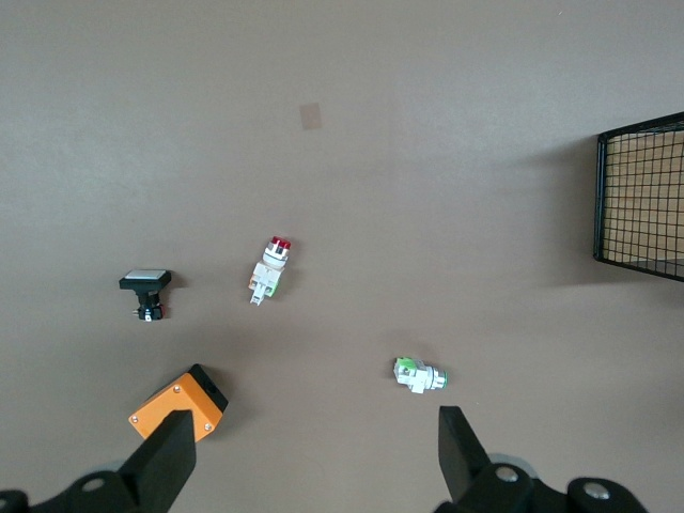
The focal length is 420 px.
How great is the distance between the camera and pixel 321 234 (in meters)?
0.515

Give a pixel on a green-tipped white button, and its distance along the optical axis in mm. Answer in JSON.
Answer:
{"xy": [419, 374], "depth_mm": 510}

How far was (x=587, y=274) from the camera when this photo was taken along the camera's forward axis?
0.527 meters

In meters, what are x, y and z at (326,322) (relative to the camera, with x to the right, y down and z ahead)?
(-0.024, 0.079, 0.534)

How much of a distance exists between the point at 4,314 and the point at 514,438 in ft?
2.276

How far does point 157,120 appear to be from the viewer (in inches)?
19.29

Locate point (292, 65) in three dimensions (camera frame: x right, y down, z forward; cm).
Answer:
(-6.2, -22.8, 48.1)

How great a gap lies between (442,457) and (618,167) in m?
0.501

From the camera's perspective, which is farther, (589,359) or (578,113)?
(589,359)

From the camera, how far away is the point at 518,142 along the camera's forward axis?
19.64 inches

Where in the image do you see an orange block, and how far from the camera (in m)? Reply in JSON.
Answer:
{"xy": [176, 401], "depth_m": 0.484}

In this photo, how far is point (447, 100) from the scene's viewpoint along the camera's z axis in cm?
49.0

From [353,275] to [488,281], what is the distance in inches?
6.82

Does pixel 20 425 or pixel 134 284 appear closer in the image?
pixel 134 284

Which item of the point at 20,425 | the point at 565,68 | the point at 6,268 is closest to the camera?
the point at 565,68

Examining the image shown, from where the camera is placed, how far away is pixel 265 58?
0.480 meters

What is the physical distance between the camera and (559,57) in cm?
48.3

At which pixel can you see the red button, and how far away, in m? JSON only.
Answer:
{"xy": [269, 268], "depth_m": 0.492}

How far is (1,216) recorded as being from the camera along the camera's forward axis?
50.7 centimetres

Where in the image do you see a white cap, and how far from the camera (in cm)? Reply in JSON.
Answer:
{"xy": [144, 290], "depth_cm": 49.2}

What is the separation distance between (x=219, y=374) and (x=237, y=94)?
35.3cm
